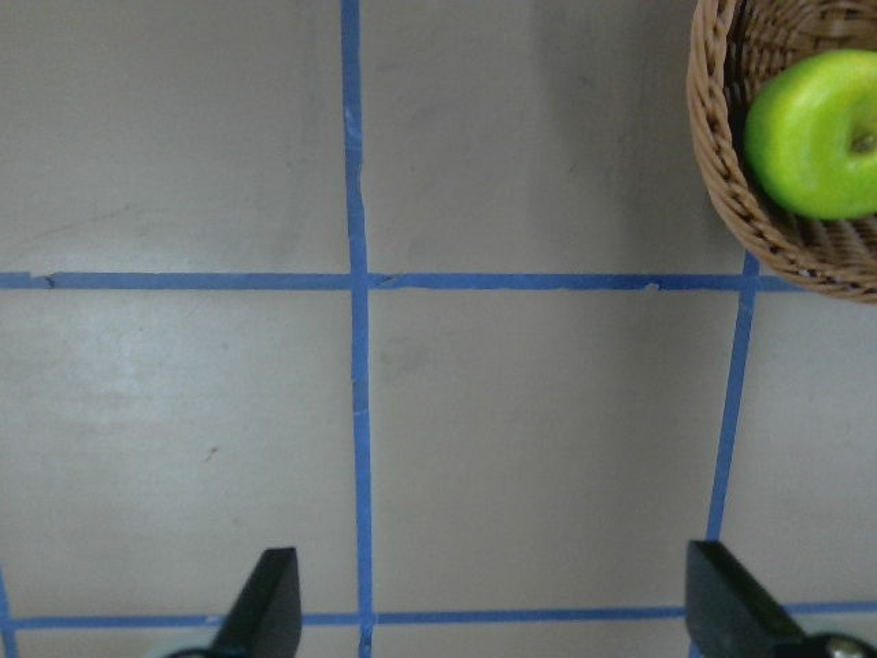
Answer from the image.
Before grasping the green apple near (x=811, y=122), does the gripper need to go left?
no
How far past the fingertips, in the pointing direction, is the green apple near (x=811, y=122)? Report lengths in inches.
6.0 in
